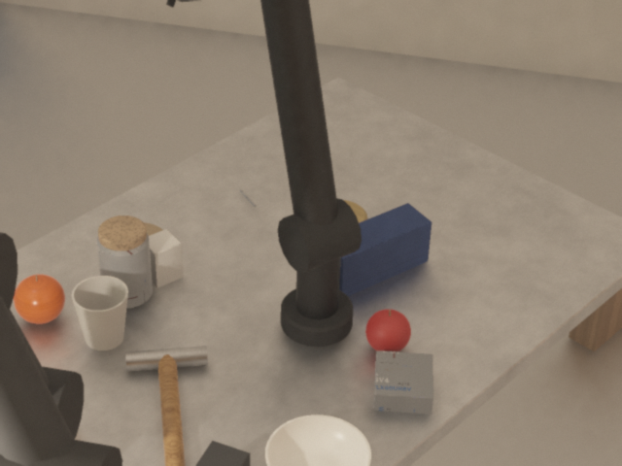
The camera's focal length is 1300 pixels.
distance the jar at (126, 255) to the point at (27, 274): 0.21 m.
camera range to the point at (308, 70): 1.64 m.
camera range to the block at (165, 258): 1.89 m.
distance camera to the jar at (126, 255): 1.81 m.
